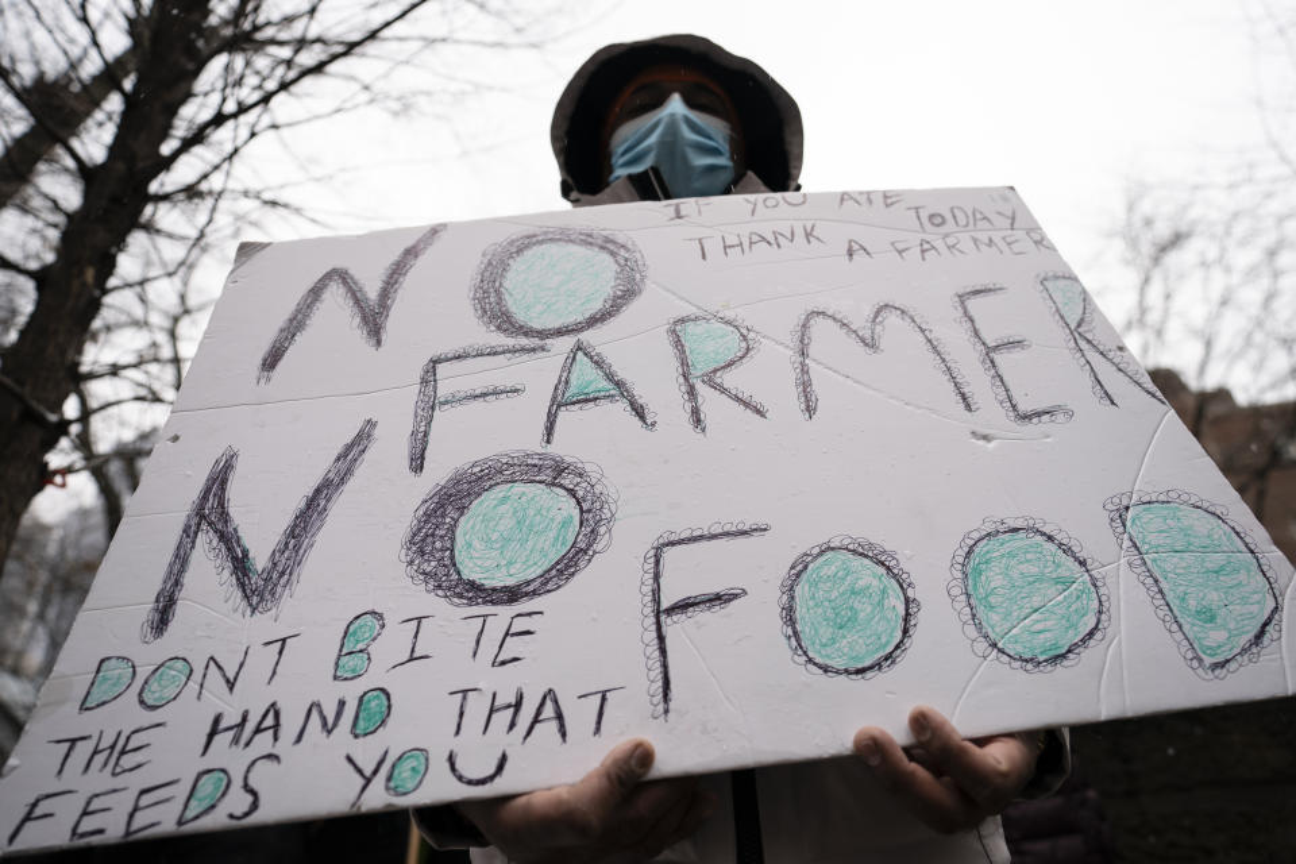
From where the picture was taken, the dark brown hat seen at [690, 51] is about 100.9 cm away.
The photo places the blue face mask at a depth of 89.6 cm.
